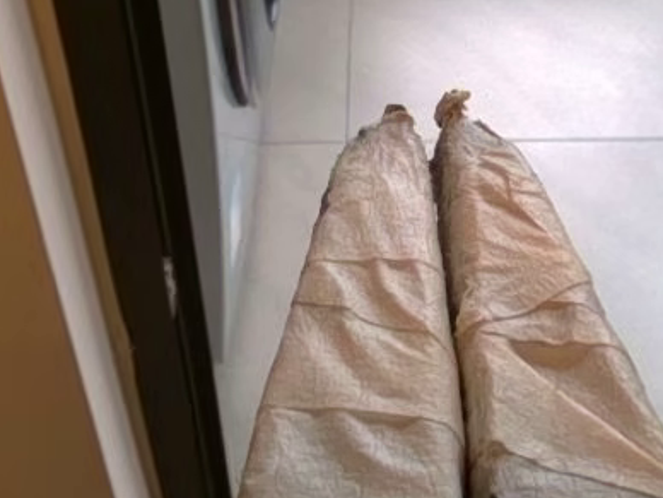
Query: Camera-to-point (x=26, y=195) range?
(A) 309 mm
(B) 630 mm
Result: (B)
Query: Camera-to-point (x=19, y=137) range?
(A) 605 mm
(B) 952 mm
(C) 384 mm
(D) 1498 mm
Result: (A)
Query: Camera-to-point (x=135, y=130) range?
(A) 1421 mm
(B) 2868 mm
(C) 5789 mm
(D) 704 mm
Result: (D)
Query: Camera-to-point (x=140, y=262) range?
(A) 785 mm
(B) 494 mm
Result: (A)
